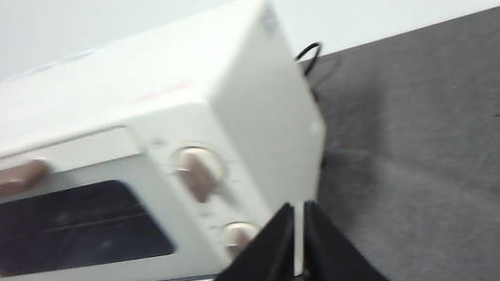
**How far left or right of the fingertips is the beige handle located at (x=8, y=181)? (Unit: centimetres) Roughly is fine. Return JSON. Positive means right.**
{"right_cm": -20}

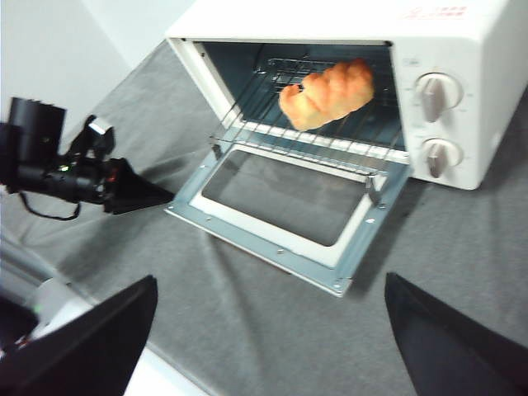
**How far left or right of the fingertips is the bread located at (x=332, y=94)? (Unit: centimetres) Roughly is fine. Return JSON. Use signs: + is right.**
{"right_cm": 7}

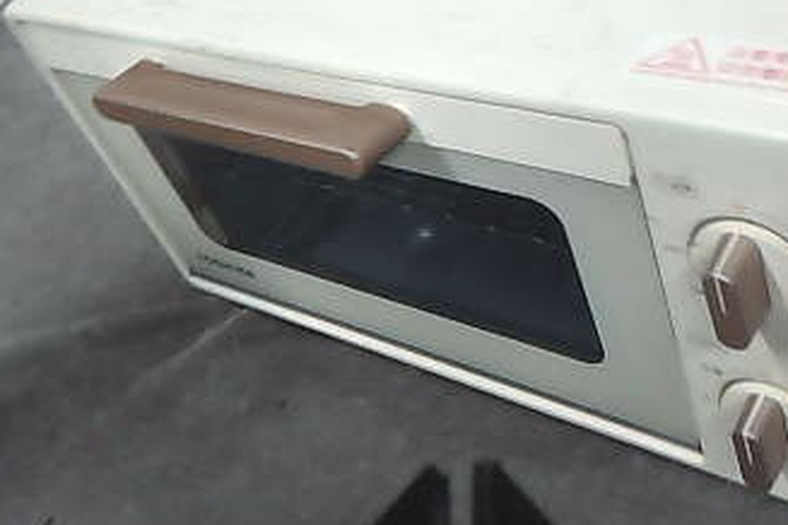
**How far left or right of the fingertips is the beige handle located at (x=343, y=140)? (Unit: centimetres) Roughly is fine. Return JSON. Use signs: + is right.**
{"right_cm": -4}

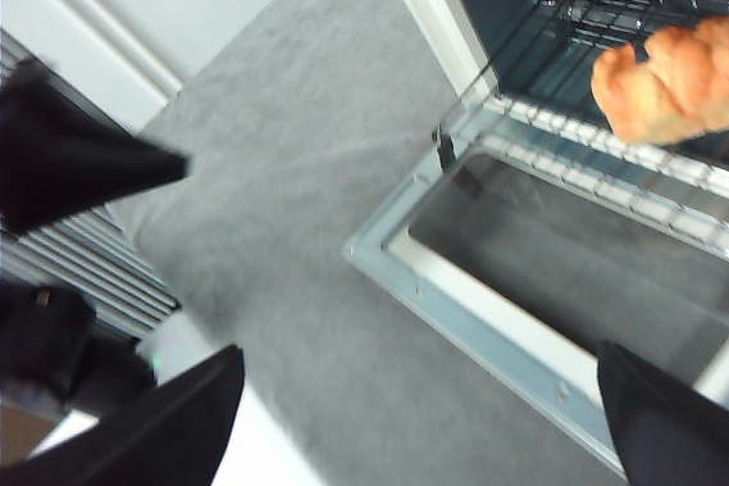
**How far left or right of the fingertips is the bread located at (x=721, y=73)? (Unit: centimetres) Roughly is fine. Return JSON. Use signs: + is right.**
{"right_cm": 15}

